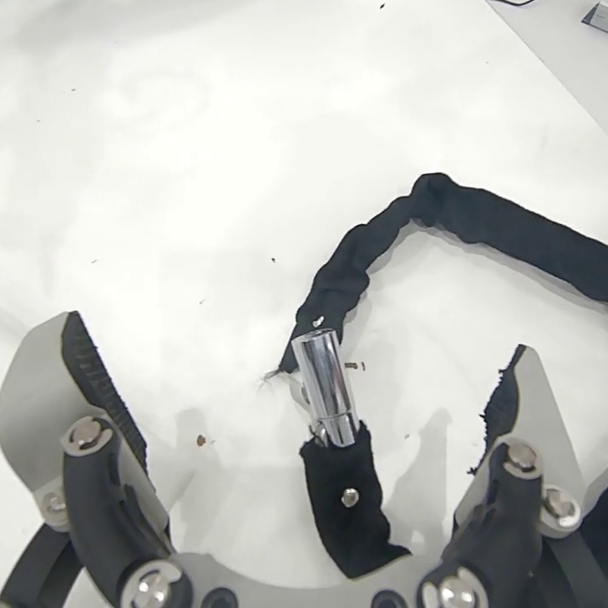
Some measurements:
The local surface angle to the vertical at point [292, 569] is 90°.
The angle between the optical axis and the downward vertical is 27°.
